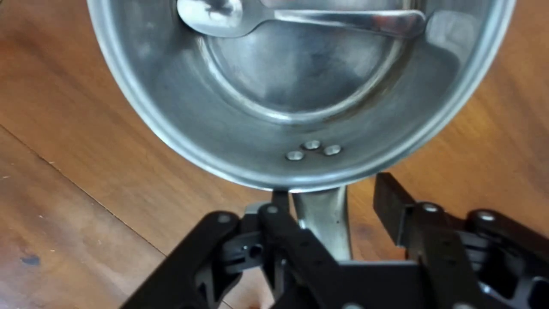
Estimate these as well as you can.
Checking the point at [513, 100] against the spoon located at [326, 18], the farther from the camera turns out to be the point at [513, 100].
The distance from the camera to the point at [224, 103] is 20.0 centimetres.
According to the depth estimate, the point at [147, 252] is 27.3 centimetres from the camera.
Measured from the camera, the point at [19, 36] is 21.2 centimetres away.
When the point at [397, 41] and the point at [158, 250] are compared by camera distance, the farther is the point at [158, 250].
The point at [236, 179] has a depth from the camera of 15.2 centimetres.
